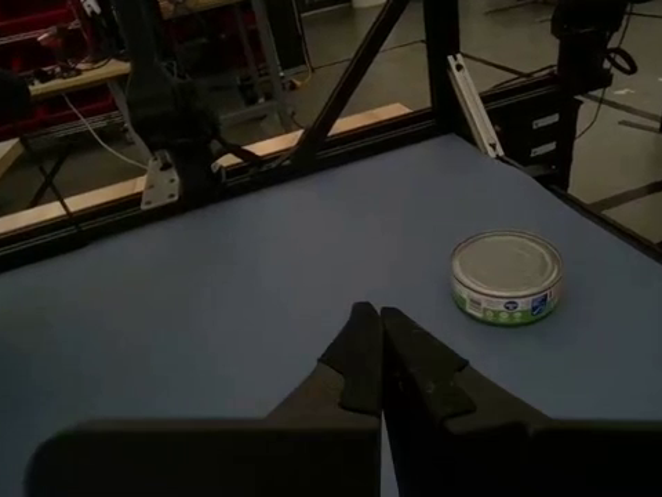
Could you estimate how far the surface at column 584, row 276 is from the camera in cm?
36.1
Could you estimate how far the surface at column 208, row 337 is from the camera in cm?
39.6
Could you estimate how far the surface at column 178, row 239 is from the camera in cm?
54.9
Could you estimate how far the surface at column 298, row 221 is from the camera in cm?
52.9
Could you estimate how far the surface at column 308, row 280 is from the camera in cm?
43.4
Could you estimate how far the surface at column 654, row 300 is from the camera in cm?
32.7
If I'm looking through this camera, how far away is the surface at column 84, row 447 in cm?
3.6
